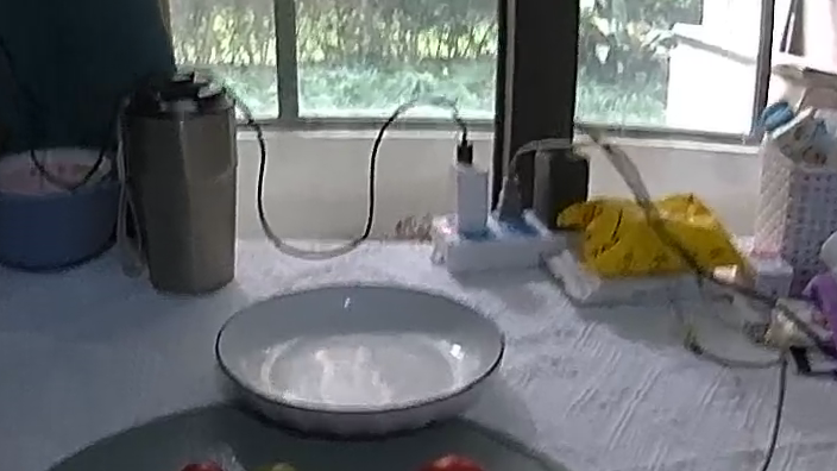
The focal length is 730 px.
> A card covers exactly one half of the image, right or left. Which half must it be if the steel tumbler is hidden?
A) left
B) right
A
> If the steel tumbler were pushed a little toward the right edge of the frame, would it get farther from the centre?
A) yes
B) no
B
